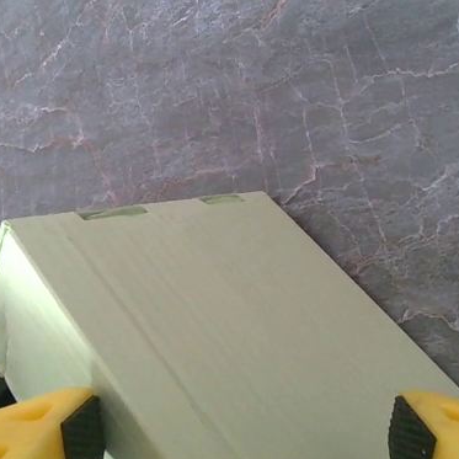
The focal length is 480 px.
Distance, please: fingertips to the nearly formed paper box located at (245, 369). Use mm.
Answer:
13
